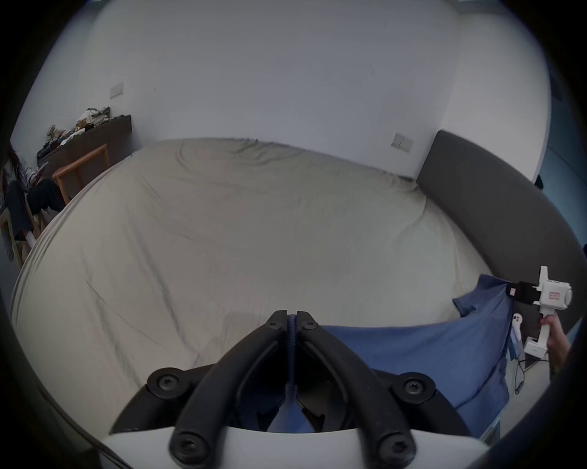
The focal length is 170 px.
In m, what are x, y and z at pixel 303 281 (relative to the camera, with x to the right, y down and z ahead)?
(0.018, 0.086, 0.321)

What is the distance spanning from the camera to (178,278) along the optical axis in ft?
0.86

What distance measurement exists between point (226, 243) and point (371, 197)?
1.955 ft

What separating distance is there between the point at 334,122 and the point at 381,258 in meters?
0.91

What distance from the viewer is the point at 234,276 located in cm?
29.8

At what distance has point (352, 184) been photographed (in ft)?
2.39

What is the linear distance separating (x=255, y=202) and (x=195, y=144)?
72.4 cm

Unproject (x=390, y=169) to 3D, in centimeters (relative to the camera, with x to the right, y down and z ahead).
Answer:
(72.3, -49.3, 110.8)

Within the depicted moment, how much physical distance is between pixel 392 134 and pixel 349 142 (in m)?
0.32

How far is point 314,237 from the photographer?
1.373 feet

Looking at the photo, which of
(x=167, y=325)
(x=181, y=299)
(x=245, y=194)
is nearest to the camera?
(x=167, y=325)

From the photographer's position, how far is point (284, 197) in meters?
0.53

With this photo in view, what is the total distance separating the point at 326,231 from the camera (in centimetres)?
44.6

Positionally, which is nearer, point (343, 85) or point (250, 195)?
point (250, 195)

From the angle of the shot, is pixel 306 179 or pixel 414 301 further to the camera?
pixel 306 179

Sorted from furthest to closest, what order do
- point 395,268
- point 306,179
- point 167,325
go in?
point 306,179
point 395,268
point 167,325

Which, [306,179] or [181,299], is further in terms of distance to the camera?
[306,179]

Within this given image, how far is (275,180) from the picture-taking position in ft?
2.00

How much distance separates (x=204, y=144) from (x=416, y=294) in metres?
1.16

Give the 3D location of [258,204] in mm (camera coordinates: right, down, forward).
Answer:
(-98, -87, 477)

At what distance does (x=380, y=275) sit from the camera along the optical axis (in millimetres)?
367

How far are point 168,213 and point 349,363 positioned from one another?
0.49 metres

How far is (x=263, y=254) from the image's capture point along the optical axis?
0.35 m
